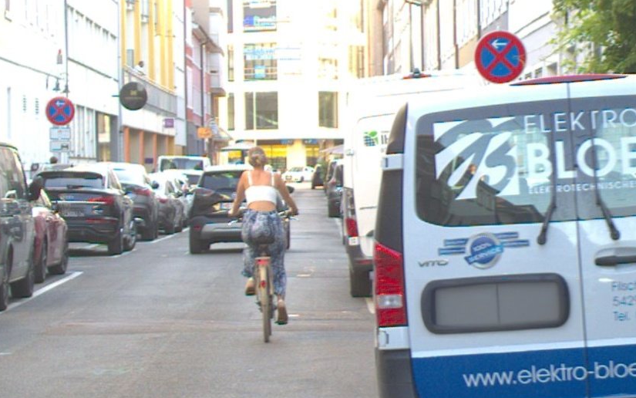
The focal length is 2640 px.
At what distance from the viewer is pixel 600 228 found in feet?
36.7

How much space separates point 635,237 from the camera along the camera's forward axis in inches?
437

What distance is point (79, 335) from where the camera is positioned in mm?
24999

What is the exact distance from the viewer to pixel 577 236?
11.2m

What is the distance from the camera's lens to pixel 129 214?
46.8 meters

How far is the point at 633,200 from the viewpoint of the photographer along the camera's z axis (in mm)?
11182

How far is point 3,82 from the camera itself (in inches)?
2259

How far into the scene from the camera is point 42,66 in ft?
211

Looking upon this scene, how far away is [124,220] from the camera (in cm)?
4696
